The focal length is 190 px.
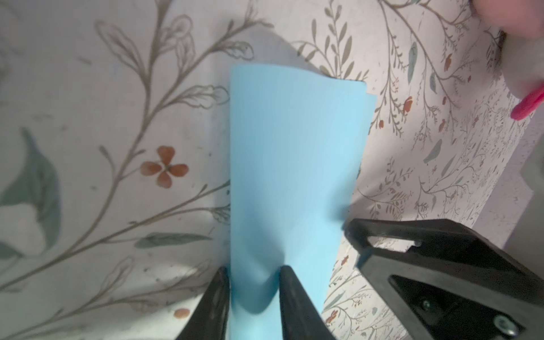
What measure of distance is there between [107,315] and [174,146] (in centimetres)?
6.7

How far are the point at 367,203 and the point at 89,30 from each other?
17.6 centimetres

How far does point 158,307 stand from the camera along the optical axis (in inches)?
3.27

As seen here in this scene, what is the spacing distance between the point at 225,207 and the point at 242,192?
1.1cm

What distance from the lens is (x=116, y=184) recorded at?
6.1 cm

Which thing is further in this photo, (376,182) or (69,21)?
(376,182)

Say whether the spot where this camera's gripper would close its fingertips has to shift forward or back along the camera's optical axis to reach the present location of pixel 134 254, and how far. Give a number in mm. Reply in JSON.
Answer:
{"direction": "back", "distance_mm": 23}

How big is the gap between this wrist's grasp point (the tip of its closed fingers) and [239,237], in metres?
0.023

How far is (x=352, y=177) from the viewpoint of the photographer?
0.419 feet

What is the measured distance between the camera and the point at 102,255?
6.6cm

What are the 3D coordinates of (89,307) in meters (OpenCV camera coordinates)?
(-0.060, 0.047, 0.069)

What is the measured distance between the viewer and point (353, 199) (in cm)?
13.8

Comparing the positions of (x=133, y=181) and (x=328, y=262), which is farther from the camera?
(x=328, y=262)

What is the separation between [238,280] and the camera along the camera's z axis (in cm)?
9.4

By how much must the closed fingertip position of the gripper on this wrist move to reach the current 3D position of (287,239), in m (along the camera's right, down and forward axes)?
(0.018, -0.015, 0.008)

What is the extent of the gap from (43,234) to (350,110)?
0.440 feet

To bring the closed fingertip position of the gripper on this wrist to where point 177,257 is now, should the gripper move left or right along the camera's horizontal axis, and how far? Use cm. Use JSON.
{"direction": "left", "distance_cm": 3.2}

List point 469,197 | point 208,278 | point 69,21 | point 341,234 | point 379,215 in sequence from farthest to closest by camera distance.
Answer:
1. point 469,197
2. point 379,215
3. point 341,234
4. point 208,278
5. point 69,21

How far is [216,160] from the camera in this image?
76 millimetres

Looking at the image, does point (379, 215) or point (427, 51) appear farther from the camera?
point (379, 215)

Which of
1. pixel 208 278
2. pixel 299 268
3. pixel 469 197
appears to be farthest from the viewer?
pixel 469 197

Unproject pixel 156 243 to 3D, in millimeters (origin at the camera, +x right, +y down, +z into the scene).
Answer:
(-39, 27, 74)

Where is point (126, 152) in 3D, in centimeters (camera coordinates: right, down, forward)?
(-4.1, -0.5, 6.0)

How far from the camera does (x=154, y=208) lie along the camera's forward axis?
0.228 feet

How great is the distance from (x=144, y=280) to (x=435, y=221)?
0.185 meters

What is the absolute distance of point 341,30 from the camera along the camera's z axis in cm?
8.7

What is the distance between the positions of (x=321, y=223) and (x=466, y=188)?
346 mm
